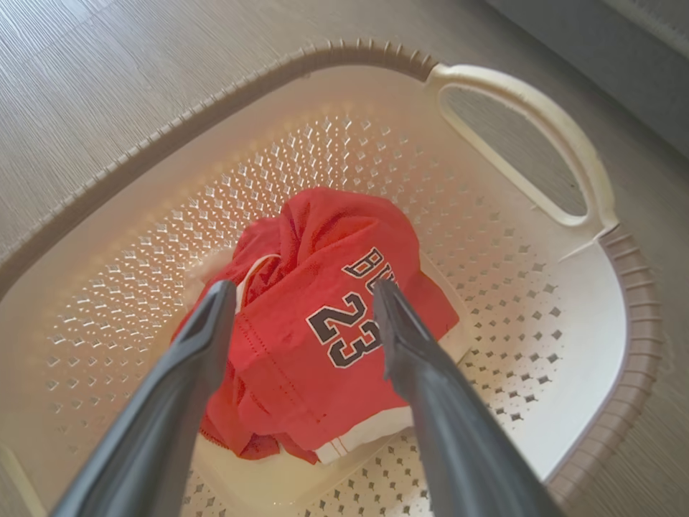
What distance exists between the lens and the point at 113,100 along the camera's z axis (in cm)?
35.6

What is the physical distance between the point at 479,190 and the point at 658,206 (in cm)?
26.4

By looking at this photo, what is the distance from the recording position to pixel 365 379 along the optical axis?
20.2cm

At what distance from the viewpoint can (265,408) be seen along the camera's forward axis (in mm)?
202

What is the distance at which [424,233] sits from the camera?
0.901 ft

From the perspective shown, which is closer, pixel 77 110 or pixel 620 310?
pixel 620 310

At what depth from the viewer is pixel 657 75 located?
26.2 cm

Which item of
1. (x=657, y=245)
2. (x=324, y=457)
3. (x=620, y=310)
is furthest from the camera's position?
(x=657, y=245)

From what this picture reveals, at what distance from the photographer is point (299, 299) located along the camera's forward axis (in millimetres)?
201

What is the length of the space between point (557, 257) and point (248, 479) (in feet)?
0.830

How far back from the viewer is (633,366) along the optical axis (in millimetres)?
157

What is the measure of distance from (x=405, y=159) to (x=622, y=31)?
0.195m

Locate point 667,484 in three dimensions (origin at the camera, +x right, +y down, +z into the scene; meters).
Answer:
(0.255, 0.178, 0.284)

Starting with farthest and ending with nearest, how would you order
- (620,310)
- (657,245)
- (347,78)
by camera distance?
1. (657,245)
2. (347,78)
3. (620,310)

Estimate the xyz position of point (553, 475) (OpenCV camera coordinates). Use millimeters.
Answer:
(87, 90, 151)

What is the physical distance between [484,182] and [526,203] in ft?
0.084

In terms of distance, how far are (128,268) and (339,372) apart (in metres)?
0.140

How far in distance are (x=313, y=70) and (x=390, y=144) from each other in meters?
0.070

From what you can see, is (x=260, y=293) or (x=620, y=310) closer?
(x=620, y=310)

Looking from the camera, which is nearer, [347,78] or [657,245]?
[347,78]

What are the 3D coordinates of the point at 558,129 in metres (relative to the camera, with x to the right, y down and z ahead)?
(0.090, -0.055, 0.152)

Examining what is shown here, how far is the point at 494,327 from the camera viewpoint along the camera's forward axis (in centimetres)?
25.5

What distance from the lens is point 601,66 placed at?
0.295 metres
